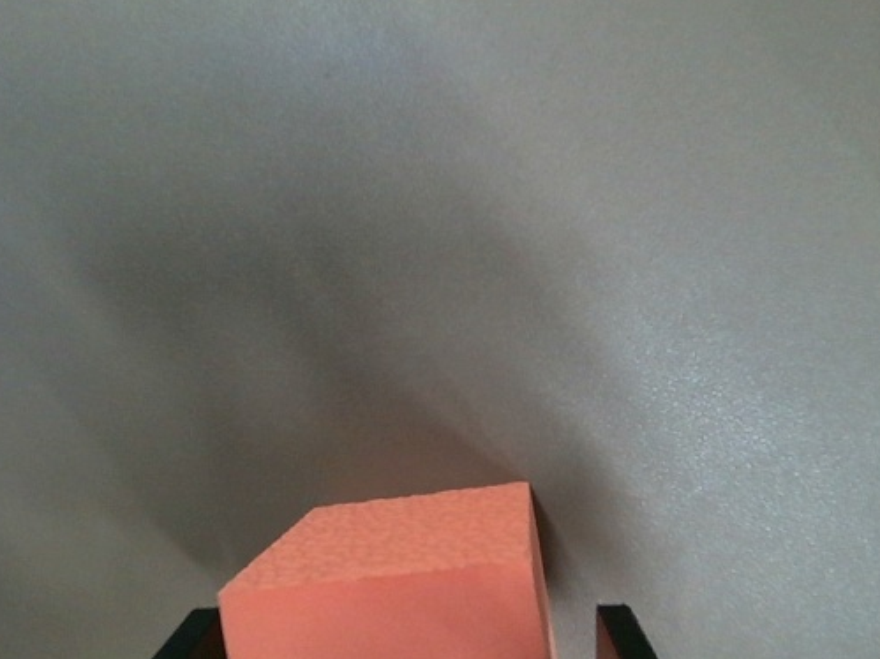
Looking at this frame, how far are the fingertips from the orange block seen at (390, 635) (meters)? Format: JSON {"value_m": 0.052}
